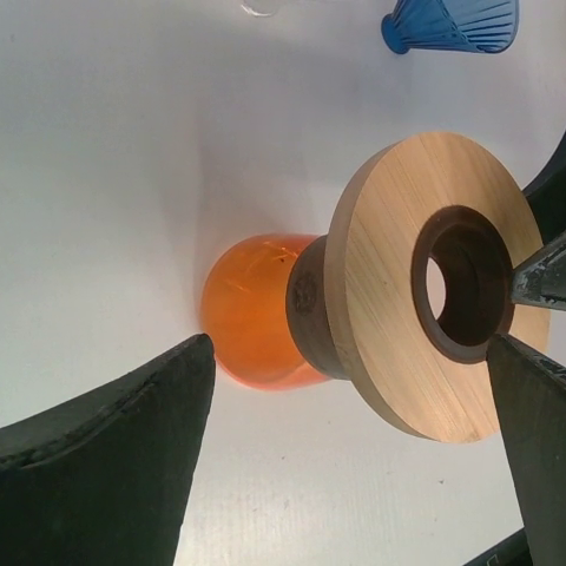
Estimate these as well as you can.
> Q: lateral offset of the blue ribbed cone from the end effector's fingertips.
8.4cm right, roughly.
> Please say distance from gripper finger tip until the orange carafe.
I'd put it at 12.5cm.
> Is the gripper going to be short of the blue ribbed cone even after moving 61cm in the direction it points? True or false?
False
